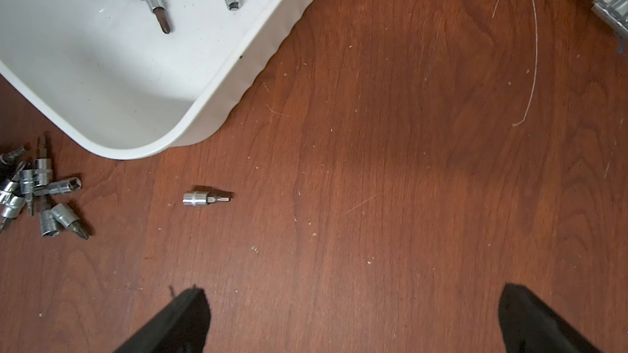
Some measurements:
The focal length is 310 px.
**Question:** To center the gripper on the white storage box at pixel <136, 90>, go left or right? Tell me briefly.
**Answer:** Left, no doubt.

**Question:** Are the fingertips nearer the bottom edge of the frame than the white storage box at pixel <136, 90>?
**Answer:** Yes.

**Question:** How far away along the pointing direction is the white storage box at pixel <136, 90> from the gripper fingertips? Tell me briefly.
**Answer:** 168 millimetres ahead.

